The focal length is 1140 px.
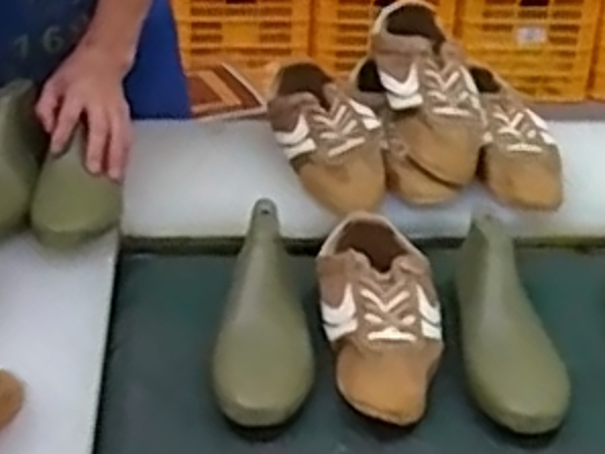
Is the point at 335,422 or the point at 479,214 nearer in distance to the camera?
the point at 335,422

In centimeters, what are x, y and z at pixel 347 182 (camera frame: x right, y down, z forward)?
(4.8, -4.8, 122.9)

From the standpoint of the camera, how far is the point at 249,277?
1.057m

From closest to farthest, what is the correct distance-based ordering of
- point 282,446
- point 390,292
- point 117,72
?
1. point 282,446
2. point 390,292
3. point 117,72

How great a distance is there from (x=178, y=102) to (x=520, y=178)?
0.544 metres

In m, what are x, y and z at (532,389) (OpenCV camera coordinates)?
(0.196, 0.138, 0.993)

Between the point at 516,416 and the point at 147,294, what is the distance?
0.383 metres

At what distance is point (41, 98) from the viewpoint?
3.926 feet

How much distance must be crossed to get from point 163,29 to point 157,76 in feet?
0.213

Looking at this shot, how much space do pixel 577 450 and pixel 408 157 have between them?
0.394 meters

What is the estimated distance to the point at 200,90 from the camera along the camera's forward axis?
1.978 m

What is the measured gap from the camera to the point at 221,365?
3.247 feet

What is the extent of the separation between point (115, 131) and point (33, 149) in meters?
0.091

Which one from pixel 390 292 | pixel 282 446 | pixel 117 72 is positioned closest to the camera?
pixel 282 446

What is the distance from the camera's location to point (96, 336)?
3.416 feet

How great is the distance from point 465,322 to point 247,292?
0.211 m

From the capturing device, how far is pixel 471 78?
132.6cm

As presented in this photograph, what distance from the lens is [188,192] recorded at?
120.9cm

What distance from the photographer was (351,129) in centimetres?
128.0

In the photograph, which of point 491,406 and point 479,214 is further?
point 479,214

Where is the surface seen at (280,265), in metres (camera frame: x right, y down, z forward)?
(-0.022, 0.037, 1.101)

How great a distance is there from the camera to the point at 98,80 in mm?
1220

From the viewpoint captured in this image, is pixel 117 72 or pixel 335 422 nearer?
pixel 335 422
